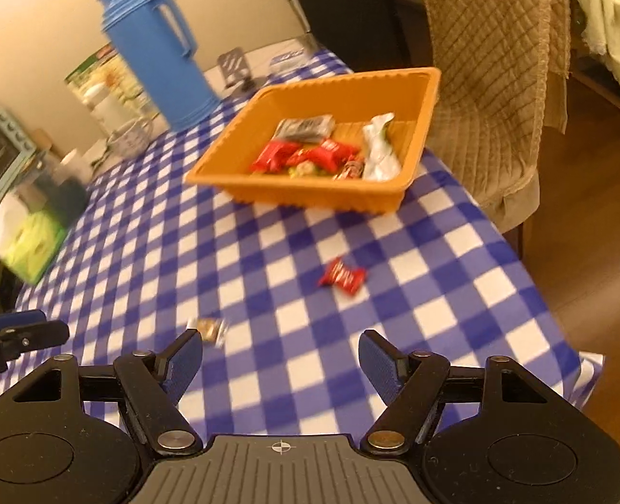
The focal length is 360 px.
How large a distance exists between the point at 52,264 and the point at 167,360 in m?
0.686

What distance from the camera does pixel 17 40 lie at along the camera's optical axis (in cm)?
89.6

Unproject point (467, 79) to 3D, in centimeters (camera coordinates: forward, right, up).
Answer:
(80.4, 42.7, 45.1)

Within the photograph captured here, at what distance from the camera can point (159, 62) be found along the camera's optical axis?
58.9 cm

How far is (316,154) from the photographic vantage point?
404 mm

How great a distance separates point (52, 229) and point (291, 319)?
590 mm

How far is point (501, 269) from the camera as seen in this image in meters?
0.271

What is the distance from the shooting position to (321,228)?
1.224ft

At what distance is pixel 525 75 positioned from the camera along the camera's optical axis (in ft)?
1.902

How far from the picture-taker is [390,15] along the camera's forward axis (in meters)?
0.944

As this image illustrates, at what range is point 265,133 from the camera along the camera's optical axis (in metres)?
0.501

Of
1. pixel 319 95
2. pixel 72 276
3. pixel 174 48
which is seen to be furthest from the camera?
pixel 174 48

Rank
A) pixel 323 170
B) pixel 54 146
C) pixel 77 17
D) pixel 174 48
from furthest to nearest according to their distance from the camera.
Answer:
pixel 54 146 → pixel 77 17 → pixel 174 48 → pixel 323 170

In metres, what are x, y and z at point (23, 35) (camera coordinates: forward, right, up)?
(0.890, -1.134, 0.890)

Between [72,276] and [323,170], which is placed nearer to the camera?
[323,170]

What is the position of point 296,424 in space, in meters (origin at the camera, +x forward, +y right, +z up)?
(0.256, -0.009, -0.134)

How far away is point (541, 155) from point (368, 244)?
4.421 feet

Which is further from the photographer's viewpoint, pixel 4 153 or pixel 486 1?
pixel 4 153

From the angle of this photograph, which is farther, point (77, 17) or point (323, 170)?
point (77, 17)

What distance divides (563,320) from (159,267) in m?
1.078

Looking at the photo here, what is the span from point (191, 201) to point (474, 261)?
15.40 inches

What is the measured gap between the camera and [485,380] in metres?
0.077

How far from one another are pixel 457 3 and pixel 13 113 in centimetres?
174.5
